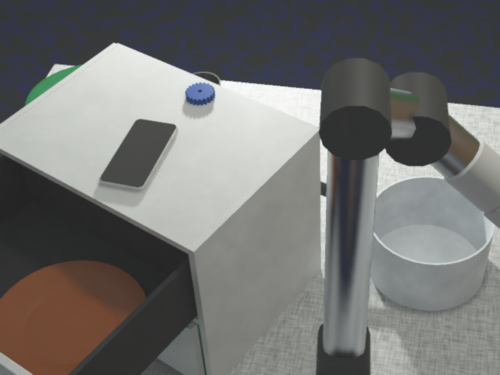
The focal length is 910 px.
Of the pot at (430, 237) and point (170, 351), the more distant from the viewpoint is the pot at (430, 237).
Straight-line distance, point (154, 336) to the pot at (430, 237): 0.59 meters.
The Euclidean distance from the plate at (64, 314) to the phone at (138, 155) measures 0.25 meters.
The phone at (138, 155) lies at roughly 1.31 meters from the camera.
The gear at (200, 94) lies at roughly 1.40 meters from the camera.
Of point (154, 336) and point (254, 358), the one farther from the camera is point (254, 358).
